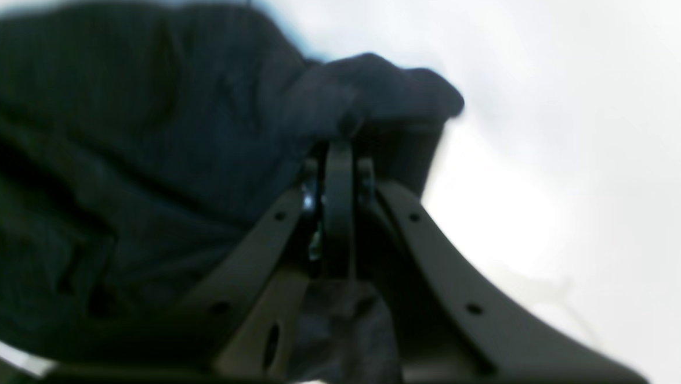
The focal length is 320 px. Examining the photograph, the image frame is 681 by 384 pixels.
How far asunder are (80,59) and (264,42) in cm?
8.6

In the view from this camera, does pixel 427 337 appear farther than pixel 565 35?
No

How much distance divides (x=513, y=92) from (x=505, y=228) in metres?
0.06

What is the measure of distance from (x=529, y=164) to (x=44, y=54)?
0.22 metres

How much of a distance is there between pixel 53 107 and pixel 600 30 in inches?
9.13

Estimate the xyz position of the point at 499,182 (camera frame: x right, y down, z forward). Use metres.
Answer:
(0.070, -0.004, 0.138)

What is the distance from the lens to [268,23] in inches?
4.94

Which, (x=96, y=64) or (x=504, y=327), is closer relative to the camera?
(x=504, y=327)

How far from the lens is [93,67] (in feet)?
0.47

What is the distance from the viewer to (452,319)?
0.178 ft

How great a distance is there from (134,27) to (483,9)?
0.459ft

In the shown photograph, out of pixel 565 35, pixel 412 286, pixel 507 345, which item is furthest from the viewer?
pixel 565 35

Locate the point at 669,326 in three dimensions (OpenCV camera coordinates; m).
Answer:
(0.162, 0.066, 0.151)

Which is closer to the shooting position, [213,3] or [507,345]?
[507,345]

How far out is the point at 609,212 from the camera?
5.34 inches

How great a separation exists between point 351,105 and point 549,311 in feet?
0.46

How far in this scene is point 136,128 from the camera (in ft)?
0.49

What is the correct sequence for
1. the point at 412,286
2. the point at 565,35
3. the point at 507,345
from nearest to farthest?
the point at 507,345
the point at 412,286
the point at 565,35

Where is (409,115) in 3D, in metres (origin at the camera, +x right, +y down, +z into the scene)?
(0.026, -0.029, 0.121)

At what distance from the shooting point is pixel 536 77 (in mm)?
121

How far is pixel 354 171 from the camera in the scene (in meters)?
0.10

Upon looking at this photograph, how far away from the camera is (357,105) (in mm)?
121

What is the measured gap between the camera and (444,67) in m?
0.12
